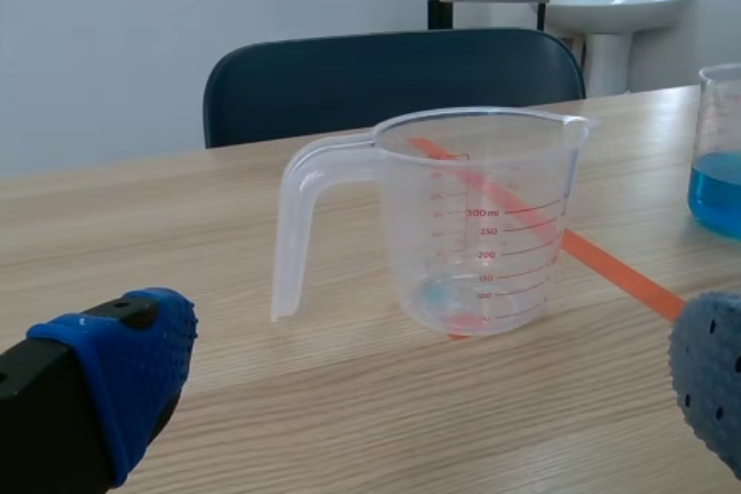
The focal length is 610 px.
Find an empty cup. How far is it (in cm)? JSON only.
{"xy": [471, 221], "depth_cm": 24.2}
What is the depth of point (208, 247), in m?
0.386
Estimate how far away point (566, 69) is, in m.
0.698
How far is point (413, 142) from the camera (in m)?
0.293
